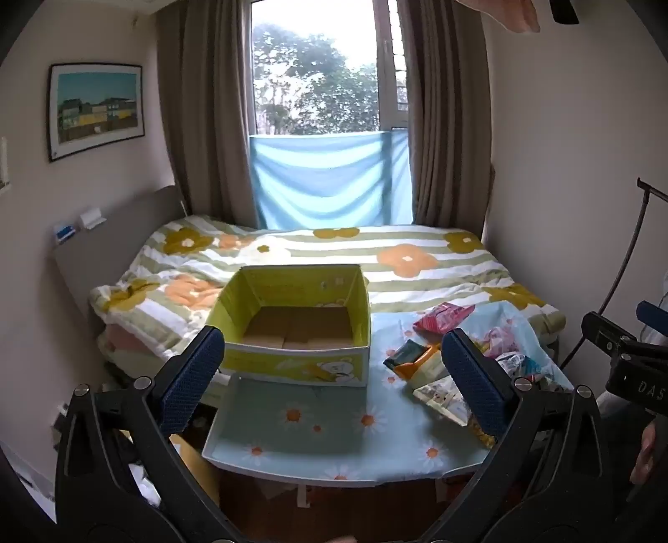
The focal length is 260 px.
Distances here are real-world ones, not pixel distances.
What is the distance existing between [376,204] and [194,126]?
1.352m

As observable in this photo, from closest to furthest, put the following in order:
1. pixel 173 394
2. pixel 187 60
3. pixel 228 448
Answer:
1. pixel 173 394
2. pixel 228 448
3. pixel 187 60

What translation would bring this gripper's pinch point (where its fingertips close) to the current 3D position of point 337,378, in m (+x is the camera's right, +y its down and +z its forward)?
(0.007, 0.184, 0.291)

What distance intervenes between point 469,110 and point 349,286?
1368 millimetres

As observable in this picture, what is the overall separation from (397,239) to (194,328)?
1075 millimetres

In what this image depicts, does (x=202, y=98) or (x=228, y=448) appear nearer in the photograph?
(x=228, y=448)

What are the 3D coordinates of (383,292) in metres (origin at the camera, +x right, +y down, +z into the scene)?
(0.203, 0.148, 1.014)

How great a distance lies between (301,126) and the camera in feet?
5.107

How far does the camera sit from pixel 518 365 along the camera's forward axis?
32.3 cm

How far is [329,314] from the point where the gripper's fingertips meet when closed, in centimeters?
50.3

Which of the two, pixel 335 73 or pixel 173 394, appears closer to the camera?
pixel 173 394

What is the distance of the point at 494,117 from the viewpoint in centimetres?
116.6

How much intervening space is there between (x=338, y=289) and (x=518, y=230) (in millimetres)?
1103

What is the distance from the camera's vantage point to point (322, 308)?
64.2cm

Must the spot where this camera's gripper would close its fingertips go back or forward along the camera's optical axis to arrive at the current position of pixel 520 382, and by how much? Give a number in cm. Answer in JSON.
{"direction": "back", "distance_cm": 6.8}

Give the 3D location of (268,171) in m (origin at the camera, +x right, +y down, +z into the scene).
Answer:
(-0.447, -0.576, 1.669)

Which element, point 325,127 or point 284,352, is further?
point 325,127

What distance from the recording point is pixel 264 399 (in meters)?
0.422

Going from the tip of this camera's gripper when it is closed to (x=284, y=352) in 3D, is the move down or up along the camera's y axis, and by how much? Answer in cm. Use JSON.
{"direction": "down", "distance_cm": 11.9}

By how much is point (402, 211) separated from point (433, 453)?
5.290 ft

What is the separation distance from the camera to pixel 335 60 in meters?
1.335

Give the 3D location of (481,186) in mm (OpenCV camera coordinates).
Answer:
(933, -435, 1387)

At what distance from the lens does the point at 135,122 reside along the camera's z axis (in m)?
1.070

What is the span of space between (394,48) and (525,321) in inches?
66.61

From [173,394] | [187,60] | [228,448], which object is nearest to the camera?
[173,394]

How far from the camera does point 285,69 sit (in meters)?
1.364

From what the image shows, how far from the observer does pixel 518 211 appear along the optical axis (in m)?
1.086
